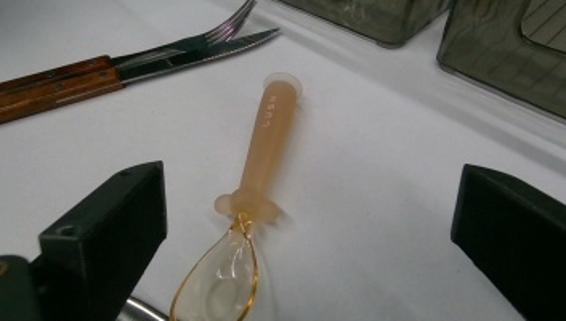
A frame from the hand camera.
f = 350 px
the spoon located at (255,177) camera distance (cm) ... 16
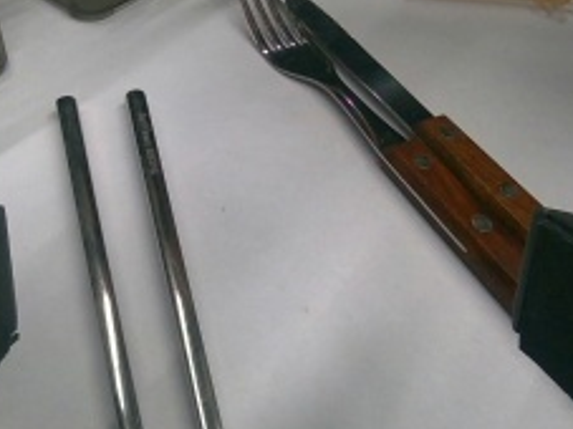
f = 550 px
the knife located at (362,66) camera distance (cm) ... 21
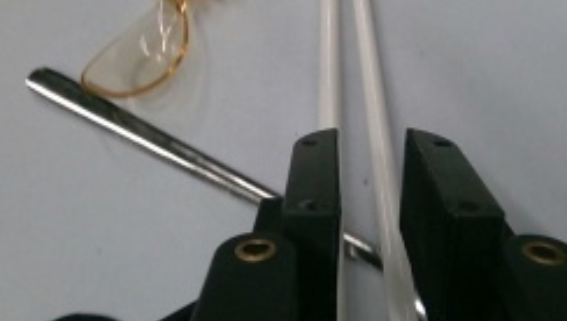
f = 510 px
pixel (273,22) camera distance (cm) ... 17
